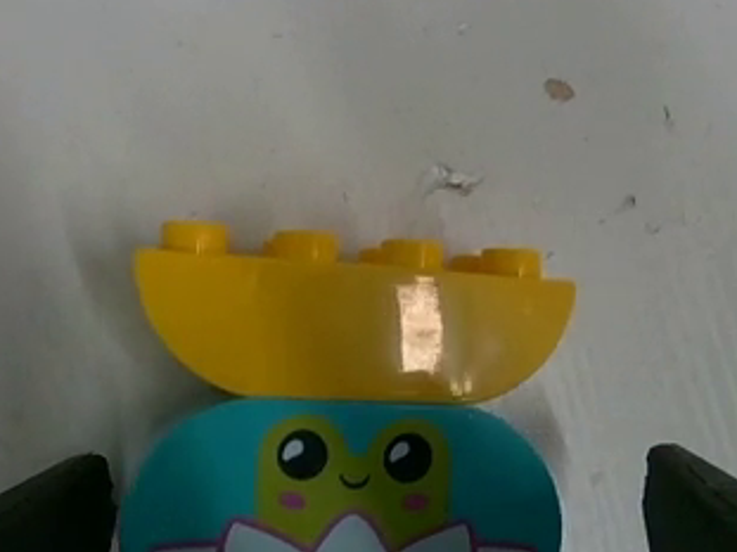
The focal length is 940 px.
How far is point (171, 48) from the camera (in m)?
0.155
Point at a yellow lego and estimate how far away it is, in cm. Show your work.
Pixel: (287, 321)
Edge pixels: (142, 301), (560, 336)
Apparent span = sqrt((560 - 142)^2 + (336 - 301)^2) = 419 px
Real span ≈ 6.0 cm
Depth = focal length * real span / apparent span = 940 * 6.0 / 419 = 13.5 cm
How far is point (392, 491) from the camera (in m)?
0.133
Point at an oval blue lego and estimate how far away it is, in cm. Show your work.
Pixel: (297, 534)
Edge pixels: (122, 535), (560, 535)
Apparent span = 560 - 122 = 438 px
Real span ≈ 6.3 cm
Depth = focal length * real span / apparent span = 940 * 6.3 / 438 = 13.5 cm
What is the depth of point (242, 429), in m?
0.128
